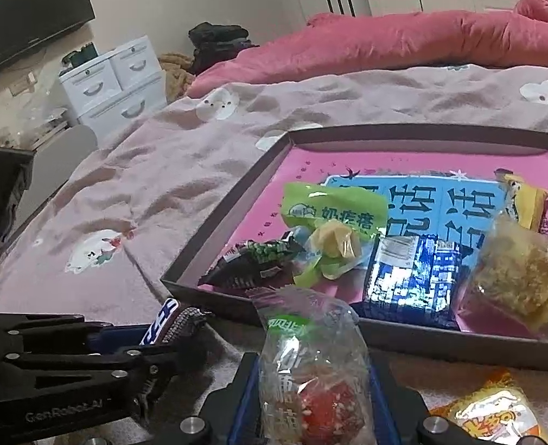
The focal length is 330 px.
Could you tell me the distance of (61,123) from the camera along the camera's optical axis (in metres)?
1.24

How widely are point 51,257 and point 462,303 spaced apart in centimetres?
47.6

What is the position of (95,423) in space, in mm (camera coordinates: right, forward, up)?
(-72, 97, -72)

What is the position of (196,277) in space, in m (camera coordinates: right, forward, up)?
(-0.062, 0.255, -0.042)

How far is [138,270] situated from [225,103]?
428 mm

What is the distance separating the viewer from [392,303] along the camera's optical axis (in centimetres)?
15.5

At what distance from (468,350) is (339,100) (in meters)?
0.40

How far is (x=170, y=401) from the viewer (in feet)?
0.59

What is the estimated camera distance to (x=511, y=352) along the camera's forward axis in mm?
114

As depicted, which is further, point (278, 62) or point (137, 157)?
point (278, 62)

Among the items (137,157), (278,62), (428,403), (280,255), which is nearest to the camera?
(428,403)

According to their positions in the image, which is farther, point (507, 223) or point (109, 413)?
point (507, 223)

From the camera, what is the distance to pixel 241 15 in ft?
8.15

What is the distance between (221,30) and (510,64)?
6.526 ft

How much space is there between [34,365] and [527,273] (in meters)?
0.22

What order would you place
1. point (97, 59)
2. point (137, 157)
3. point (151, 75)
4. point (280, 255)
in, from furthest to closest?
point (151, 75)
point (97, 59)
point (137, 157)
point (280, 255)

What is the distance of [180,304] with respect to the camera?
0.613ft

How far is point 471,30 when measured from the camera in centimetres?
52.6

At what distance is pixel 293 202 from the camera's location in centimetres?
24.3

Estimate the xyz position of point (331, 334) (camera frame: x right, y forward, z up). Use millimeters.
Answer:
(18, 98, -35)

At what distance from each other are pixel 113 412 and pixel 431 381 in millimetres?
148

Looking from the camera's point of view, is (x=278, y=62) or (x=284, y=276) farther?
(x=278, y=62)

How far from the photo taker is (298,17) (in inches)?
119.19
